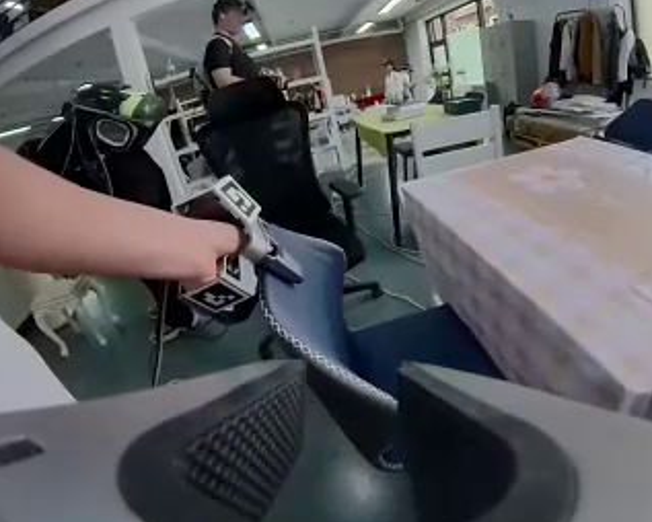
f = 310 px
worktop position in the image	<607, 262>
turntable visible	No.
